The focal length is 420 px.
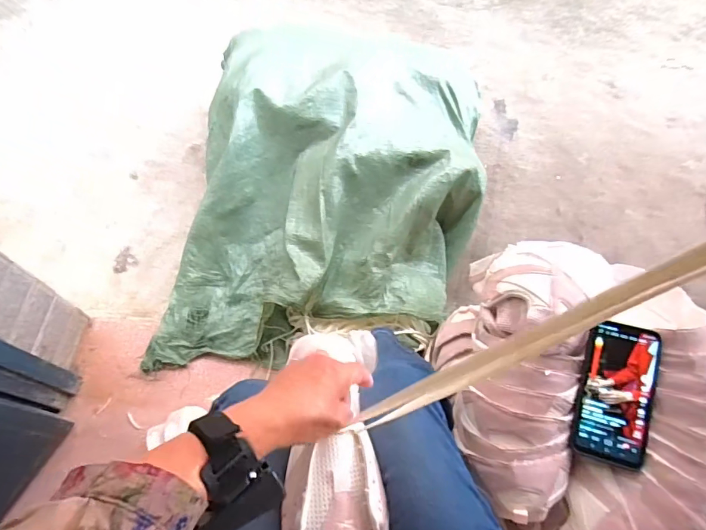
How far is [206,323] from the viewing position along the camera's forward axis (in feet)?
3.111

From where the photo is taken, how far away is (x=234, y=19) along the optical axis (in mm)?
1820

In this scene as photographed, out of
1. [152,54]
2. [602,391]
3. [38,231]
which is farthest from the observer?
[152,54]

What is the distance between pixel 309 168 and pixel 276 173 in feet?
0.316

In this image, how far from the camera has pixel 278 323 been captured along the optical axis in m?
0.952

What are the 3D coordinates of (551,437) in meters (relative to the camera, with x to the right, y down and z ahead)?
(0.238, 0.206, 0.507)

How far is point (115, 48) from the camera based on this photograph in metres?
1.717

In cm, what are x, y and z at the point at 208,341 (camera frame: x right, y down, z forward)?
(-32.2, 16.9, 94.1)

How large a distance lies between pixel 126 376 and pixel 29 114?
1.188 metres

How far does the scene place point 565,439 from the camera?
51.4cm

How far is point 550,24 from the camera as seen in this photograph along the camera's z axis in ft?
5.998

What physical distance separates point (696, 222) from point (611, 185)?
25.7 centimetres

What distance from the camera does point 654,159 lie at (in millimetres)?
1214

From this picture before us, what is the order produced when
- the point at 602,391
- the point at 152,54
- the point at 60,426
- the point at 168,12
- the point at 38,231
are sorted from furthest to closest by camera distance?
the point at 168,12, the point at 152,54, the point at 38,231, the point at 60,426, the point at 602,391

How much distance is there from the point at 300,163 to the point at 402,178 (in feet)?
0.807

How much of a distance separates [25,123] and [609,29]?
2.321 metres

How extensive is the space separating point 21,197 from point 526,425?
1485mm

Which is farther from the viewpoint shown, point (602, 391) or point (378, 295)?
point (378, 295)

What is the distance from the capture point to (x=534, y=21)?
1.846 metres

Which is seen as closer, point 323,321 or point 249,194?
point 323,321

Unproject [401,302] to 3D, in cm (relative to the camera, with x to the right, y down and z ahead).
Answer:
(10.2, 8.0, 88.9)

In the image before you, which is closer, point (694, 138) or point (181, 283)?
point (181, 283)

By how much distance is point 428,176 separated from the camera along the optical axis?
91.6 centimetres
